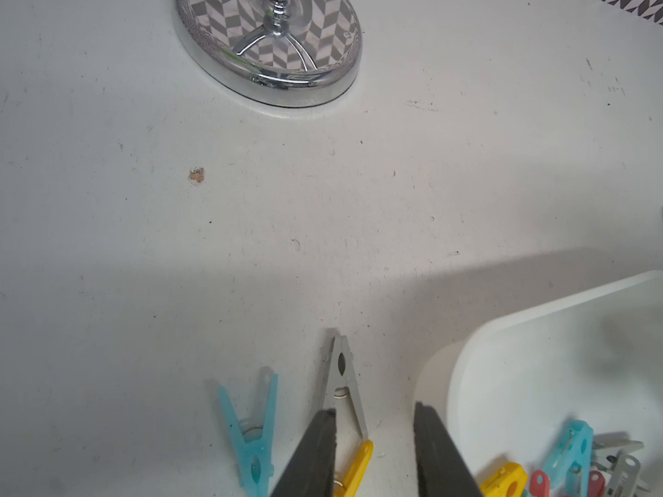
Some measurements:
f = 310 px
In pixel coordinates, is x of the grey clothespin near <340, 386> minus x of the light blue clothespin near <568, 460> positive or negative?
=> Negative.
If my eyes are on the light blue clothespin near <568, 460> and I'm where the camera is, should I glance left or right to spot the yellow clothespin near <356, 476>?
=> Left.
